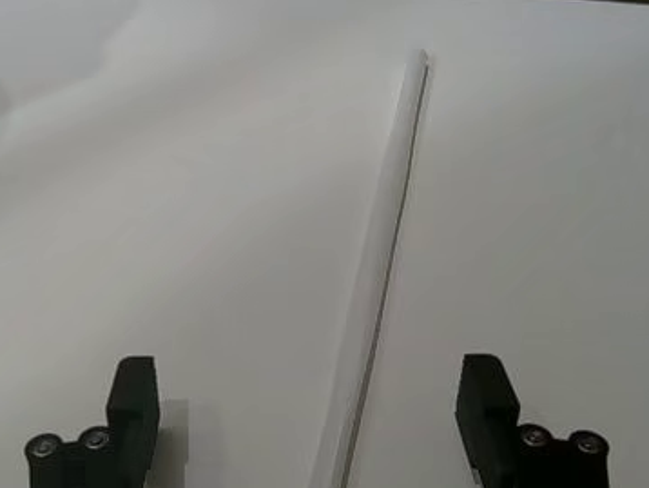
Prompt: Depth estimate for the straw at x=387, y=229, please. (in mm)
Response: about 229 millimetres

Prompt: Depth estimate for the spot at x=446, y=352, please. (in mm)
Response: about 195 millimetres

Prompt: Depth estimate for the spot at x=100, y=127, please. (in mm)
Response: about 259 millimetres

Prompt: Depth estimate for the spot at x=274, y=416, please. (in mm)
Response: about 179 millimetres

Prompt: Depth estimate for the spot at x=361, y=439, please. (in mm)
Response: about 176 millimetres

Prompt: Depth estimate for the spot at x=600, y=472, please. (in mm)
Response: about 148 millimetres

